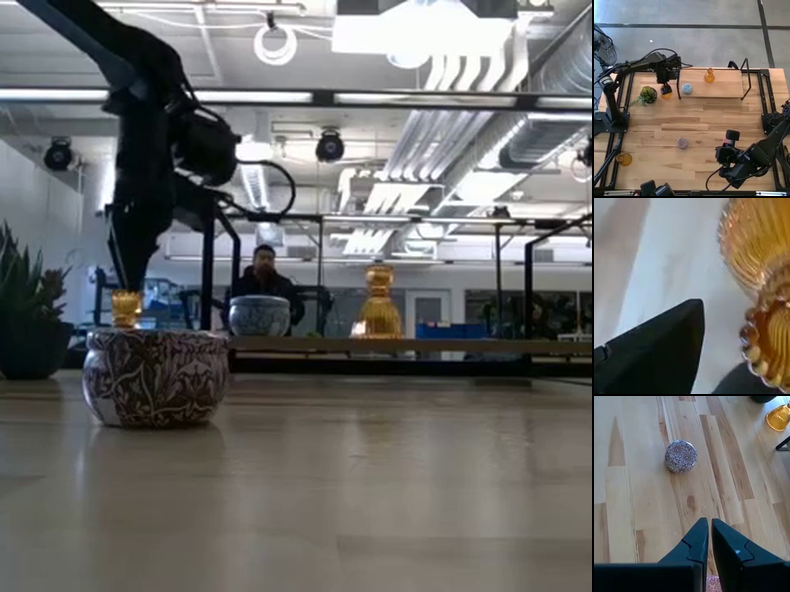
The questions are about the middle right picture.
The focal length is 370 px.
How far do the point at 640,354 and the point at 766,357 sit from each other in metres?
0.037

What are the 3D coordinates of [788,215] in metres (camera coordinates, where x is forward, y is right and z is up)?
(0.144, 0.038, 0.032)

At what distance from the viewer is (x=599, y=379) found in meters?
0.071

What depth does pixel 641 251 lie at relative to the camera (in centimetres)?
19.8

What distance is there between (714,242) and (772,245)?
5.4 cm

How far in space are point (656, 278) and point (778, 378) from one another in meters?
0.115

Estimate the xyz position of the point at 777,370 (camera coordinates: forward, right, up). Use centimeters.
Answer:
(10.1, 2.3, -2.0)

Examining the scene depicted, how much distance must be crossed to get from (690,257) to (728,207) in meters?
0.034

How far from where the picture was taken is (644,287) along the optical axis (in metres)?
0.207

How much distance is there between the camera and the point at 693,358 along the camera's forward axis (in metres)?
0.102

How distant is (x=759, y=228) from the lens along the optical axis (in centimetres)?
14.7

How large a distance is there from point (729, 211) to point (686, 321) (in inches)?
3.58

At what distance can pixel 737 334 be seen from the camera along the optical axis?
211 mm

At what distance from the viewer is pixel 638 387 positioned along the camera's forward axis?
0.076m

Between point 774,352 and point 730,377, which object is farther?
point 730,377

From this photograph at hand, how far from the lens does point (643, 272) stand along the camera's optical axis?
203 millimetres

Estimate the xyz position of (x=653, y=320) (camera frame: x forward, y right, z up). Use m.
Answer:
(0.098, -0.009, -0.006)

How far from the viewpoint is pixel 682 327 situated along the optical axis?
9.4 cm

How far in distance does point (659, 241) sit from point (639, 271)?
20mm
